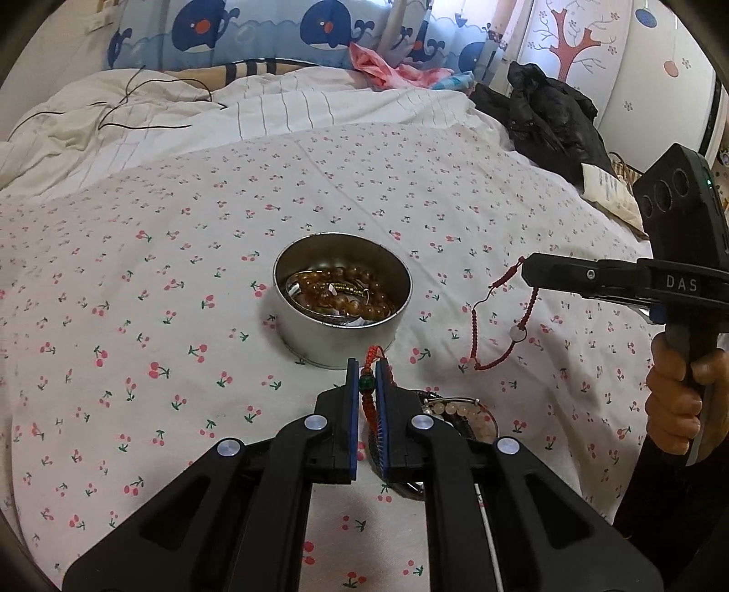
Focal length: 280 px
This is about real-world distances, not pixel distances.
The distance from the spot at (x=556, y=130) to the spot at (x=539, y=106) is 12.5 cm.
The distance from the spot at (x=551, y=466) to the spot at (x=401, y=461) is 17.6 cm.
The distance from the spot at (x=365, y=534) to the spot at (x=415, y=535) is 3.1 cm.
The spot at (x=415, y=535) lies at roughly 12.0 cm from the camera.
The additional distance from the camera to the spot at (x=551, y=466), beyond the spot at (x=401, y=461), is 7.9 cm.
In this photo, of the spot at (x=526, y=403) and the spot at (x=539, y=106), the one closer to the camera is the spot at (x=526, y=403).
